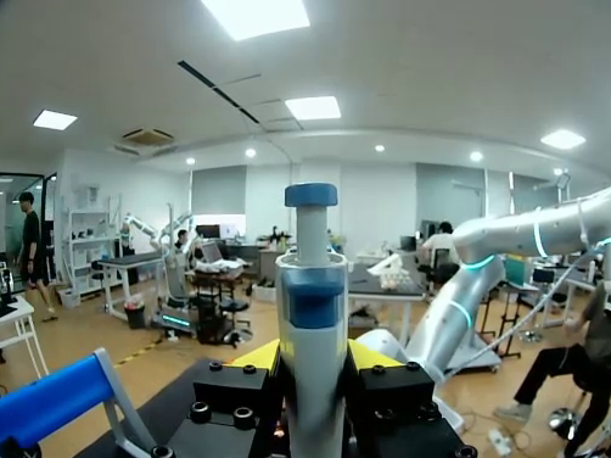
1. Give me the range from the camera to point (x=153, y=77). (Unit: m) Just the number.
1.87
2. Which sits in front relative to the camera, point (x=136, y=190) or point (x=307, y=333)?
point (x=307, y=333)
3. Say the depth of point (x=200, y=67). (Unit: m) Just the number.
1.90
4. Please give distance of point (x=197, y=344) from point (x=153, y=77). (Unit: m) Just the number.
2.70
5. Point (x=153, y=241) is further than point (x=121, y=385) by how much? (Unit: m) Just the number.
2.21
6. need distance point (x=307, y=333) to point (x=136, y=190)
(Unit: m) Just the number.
5.72
